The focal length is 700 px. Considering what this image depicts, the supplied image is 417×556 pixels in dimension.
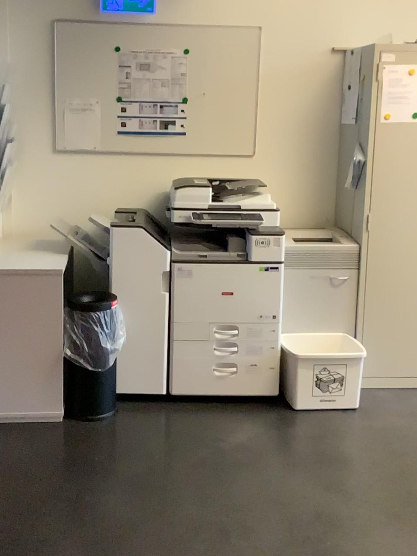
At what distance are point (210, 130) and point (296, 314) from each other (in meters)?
1.18

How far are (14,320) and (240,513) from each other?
4.55ft

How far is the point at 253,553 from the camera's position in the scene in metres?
2.52

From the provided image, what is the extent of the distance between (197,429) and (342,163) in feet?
6.02

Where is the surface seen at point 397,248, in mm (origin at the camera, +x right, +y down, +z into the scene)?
(1036, -164, 3867)

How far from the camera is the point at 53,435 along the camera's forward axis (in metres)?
3.31

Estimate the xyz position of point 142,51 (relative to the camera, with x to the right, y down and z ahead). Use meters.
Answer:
(-0.38, -1.30, 3.91)

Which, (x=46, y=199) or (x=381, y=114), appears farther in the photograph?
(x=46, y=199)

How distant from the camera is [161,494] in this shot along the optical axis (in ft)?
9.39

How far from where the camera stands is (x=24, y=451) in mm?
3142

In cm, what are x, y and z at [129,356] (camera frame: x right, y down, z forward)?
(-42, 41, 368)

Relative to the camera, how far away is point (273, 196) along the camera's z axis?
13.8ft

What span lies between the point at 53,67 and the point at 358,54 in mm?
1780

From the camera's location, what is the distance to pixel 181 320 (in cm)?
363

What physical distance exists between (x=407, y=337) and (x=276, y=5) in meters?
2.03

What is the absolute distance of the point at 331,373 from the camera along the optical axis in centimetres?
368

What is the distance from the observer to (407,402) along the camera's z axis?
3874mm

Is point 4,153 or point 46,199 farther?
point 46,199

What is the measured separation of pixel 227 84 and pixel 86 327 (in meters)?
1.67

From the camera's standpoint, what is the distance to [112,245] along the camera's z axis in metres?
3.63
